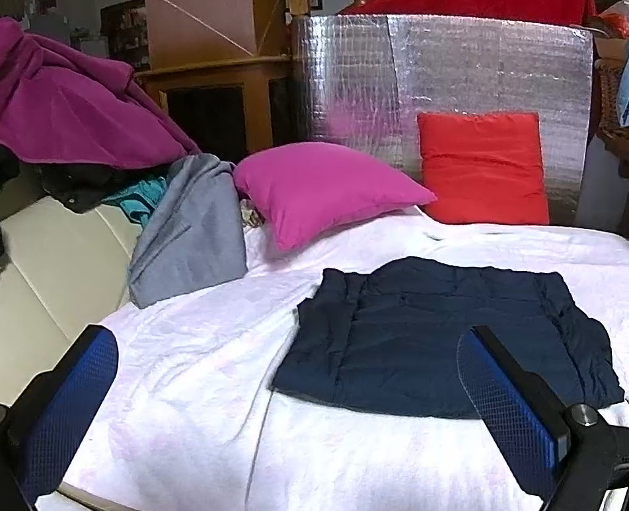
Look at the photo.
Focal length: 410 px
- How much distance separates the camera from the surface at (181, 434)?
- roughly 19.5 inches
- Is the surface at (162, 131) nearer the camera than the surface at (329, 442) is? (Y/N)
- N
- Give an estimate of the distance between the surface at (135, 119) and the surface at (68, 152).
- roughly 8.1 inches
- Report the depth value at the surface at (230, 39).
- roughly 41.8 inches
- Tell me the distance from the camera to the surface at (135, 119).
- roughly 31.8 inches
- distance camera the surface at (497, 138)
- roughly 45.4 inches
- Distance of the surface at (68, 152) from the lens?
- roughly 25.5 inches
- Next, the distance between the surface at (329, 442) and the surface at (230, 39).
- roughly 42.8 inches
